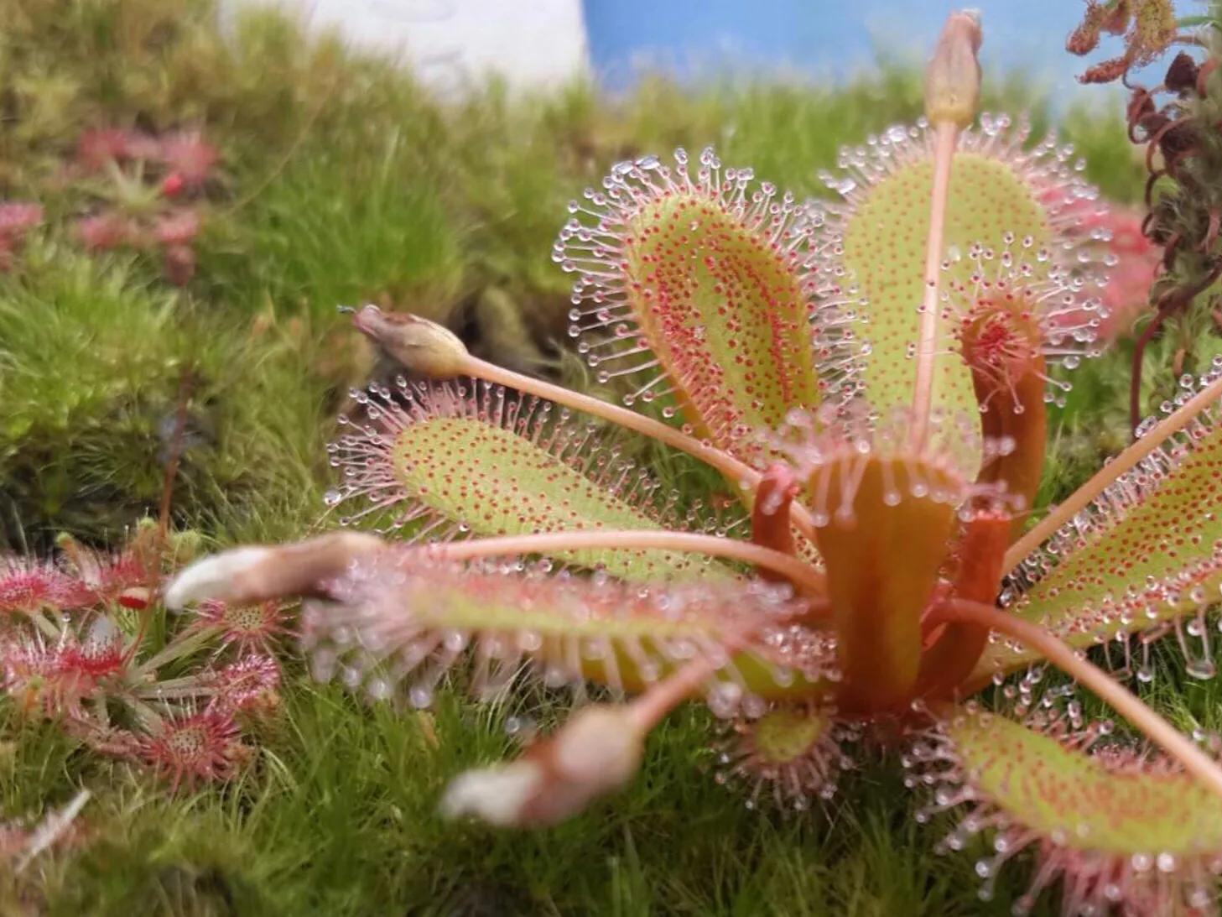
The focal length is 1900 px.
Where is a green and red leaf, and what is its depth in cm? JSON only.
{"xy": [499, 476], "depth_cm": 10.7}
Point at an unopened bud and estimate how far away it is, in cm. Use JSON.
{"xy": [271, 570], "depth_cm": 8.4}
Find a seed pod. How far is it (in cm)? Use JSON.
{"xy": [954, 71], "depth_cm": 10.8}
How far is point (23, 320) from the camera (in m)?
0.127
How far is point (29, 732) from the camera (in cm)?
10.2
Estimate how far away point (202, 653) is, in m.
0.111
